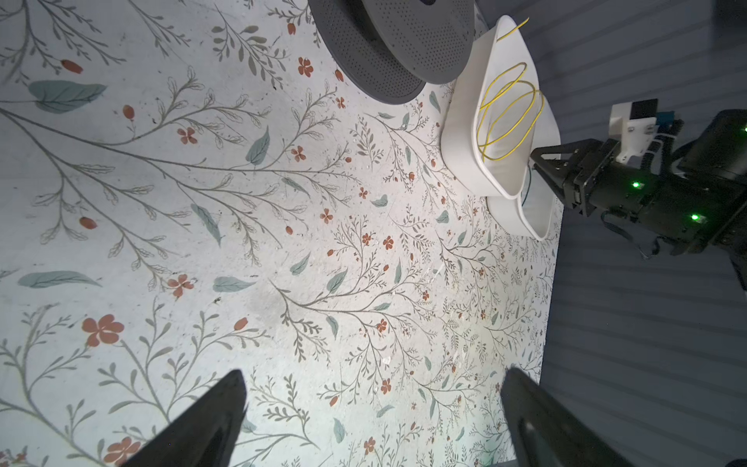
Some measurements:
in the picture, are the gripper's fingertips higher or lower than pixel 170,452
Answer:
Higher.
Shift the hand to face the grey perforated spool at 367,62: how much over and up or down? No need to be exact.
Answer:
Left 0.00 meters, then up 0.12 meters.
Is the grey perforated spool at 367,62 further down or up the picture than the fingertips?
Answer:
Up.
